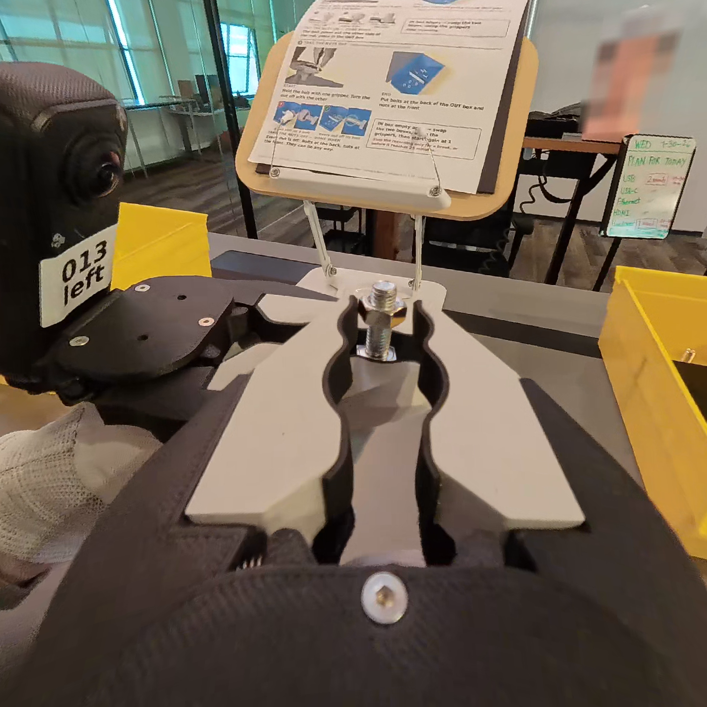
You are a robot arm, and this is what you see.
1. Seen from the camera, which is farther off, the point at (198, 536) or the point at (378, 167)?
the point at (378, 167)
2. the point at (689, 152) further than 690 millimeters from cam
yes
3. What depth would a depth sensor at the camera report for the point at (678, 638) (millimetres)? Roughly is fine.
48 millimeters
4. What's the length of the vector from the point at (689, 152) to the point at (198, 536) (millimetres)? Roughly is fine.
1709 millimeters
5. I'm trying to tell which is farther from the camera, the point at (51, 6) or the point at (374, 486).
the point at (51, 6)
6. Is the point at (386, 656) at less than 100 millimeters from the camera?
yes
